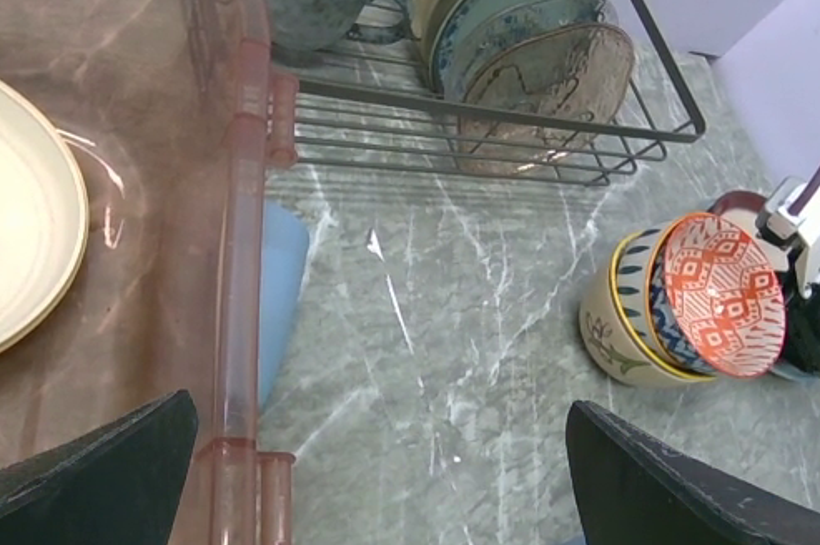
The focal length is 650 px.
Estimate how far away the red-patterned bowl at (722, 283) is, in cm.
45.2
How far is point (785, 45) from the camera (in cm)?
82.1
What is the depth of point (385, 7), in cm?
46.3
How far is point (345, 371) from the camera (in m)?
0.417
